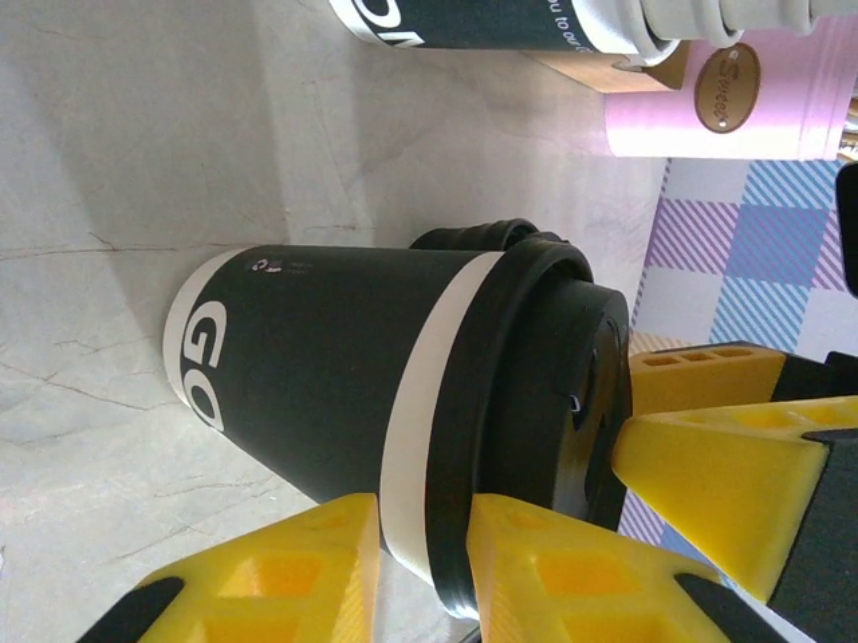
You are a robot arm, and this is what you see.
If the photo were rotated 360 degrees, which side would the pink cup end up on, left or right? Format: JSON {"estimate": "right"}
Suppose the image is cut in two down the middle and only the left piece is saved. Is the pink cup in the saved piece? Format: JSON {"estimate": "no"}
